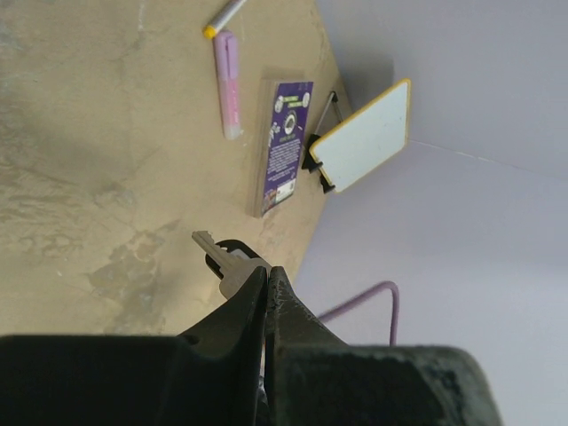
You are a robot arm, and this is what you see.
the table near (80, 177) ↔ the single silvery key near (220, 259) distance (centimetres): 18
est. distance the point at (390, 204) to the point at (395, 328) (centimetres): 31
the single silvery key near (220, 259) depth (centimetres): 16
